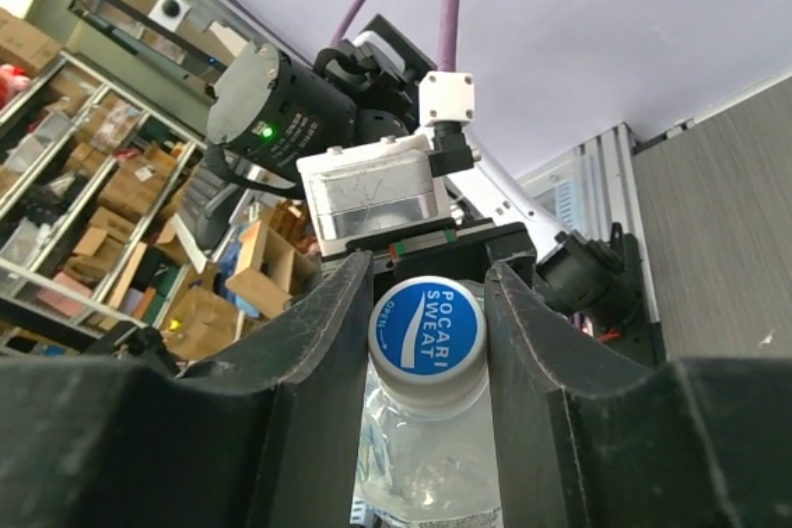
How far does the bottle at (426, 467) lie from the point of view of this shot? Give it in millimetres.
roughly 151 millimetres
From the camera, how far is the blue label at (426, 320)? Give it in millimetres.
roughly 135 millimetres
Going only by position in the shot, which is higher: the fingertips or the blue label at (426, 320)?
the fingertips
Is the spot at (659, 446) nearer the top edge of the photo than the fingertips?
no
